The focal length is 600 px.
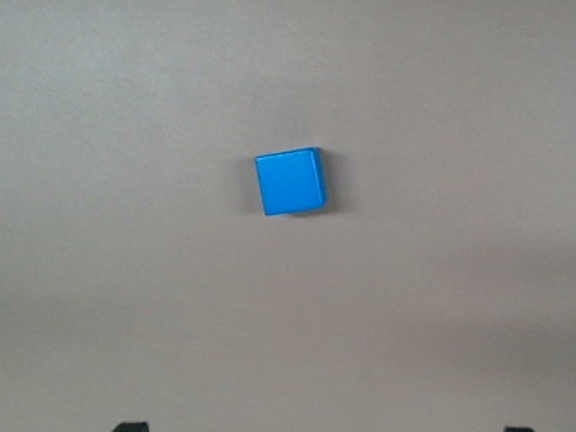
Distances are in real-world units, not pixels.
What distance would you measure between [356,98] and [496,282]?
21.0 centimetres

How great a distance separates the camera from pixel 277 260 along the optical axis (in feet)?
1.83

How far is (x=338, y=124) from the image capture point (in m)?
0.53

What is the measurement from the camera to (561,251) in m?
0.52

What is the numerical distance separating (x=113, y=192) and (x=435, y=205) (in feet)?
0.96

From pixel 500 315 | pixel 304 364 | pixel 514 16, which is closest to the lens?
pixel 514 16

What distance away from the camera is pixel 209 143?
554 mm

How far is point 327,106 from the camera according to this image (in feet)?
1.75

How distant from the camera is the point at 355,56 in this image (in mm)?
524

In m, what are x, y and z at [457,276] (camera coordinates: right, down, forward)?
(0.156, 0.056, 0.536)

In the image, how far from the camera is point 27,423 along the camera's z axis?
61.8 cm

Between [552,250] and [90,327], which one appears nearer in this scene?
[552,250]

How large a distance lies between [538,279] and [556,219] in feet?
0.19

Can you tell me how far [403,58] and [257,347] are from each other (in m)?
0.30

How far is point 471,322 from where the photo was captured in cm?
53.9

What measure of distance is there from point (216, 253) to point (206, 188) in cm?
6.0

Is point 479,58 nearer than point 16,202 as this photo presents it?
Yes

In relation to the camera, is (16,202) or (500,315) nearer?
(500,315)

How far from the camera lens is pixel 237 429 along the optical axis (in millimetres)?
587

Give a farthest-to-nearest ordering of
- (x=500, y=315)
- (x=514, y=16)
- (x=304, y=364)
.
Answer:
(x=304, y=364)
(x=500, y=315)
(x=514, y=16)

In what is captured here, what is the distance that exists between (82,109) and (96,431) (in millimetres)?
308

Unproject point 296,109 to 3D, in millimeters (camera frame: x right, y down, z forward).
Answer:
(9, -95, 538)

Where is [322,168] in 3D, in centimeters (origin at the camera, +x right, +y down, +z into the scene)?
(3.2, -4.3, 54.1)
